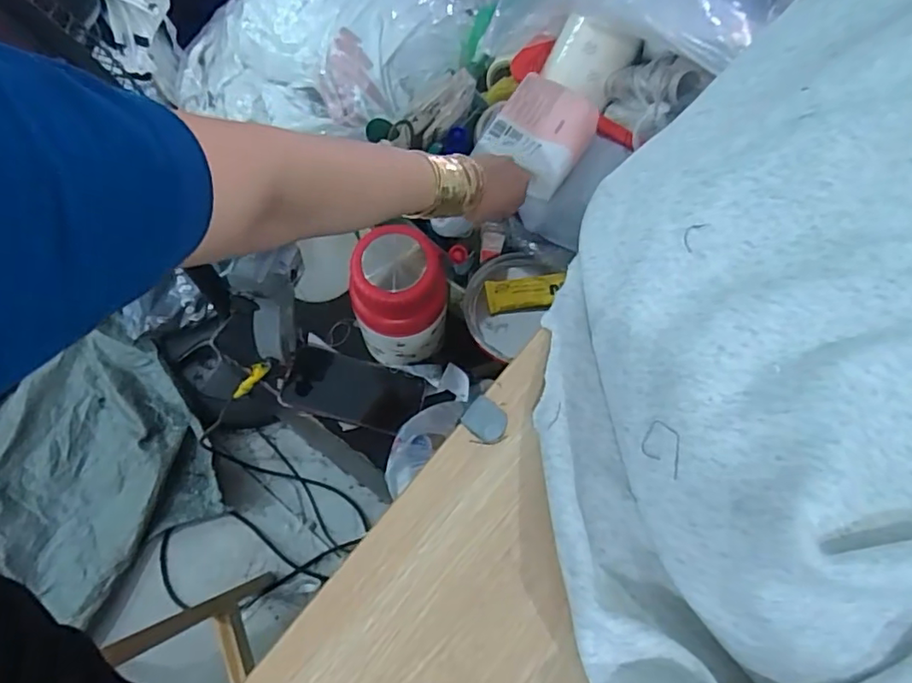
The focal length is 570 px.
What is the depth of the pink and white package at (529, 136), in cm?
62.2
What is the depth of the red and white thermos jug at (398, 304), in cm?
60.2
